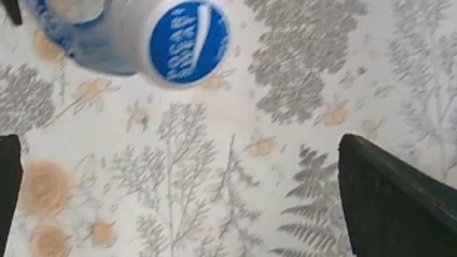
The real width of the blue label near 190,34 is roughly 0.9 inches.
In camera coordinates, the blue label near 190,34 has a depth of 6.2 inches.
